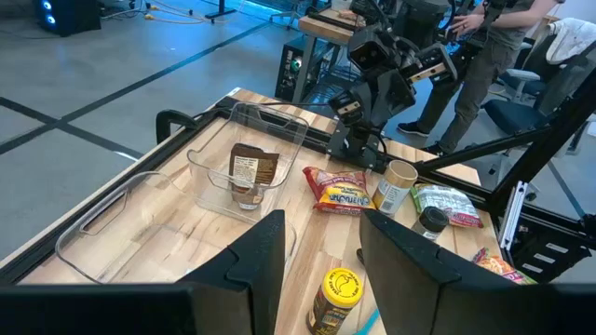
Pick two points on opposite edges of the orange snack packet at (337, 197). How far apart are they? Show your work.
Real size: about 8.9 cm
Opposite edges: (336, 213), (340, 172)
Size in pixels = sqrt((340 - 336)^2 + (213 - 172)^2) = 41 px
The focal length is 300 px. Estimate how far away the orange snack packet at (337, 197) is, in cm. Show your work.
Depth = focal length * real size / size in pixels = 300 * 8.9 / 41 = 65.1 cm
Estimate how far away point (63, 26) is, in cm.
311.2
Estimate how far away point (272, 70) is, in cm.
352.9
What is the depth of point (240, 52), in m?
3.788
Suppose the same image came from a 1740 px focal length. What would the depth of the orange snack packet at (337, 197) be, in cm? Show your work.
Depth = focal length * real size / size in pixels = 1740 * 8.9 / 41 = 377.7 cm
